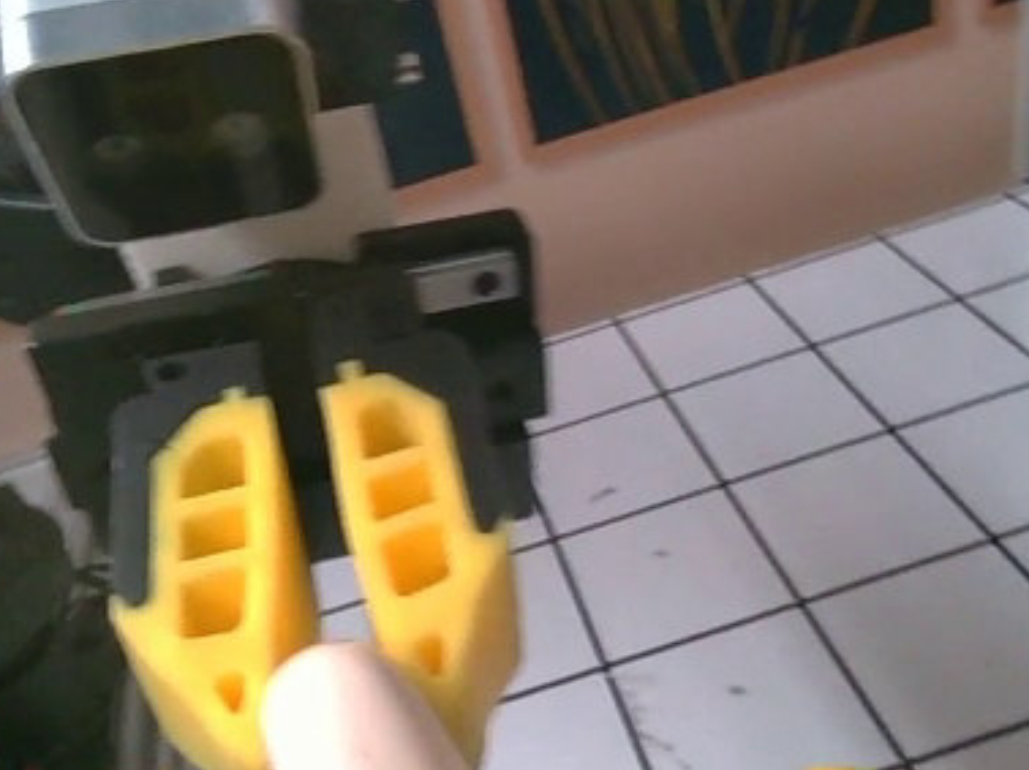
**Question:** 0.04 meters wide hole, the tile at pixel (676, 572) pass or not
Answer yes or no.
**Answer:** No

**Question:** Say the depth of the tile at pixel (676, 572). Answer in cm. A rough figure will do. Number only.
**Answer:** 56

